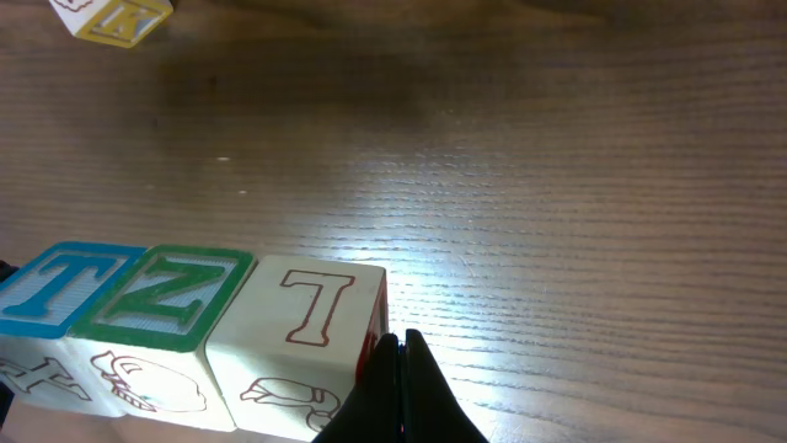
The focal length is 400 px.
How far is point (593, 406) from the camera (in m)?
0.185
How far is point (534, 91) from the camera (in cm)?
15.7
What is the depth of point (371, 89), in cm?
16.8
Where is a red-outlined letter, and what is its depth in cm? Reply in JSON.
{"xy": [310, 334], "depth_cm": 7.7}
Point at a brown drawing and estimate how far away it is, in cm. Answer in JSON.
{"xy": [156, 389], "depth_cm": 8.5}
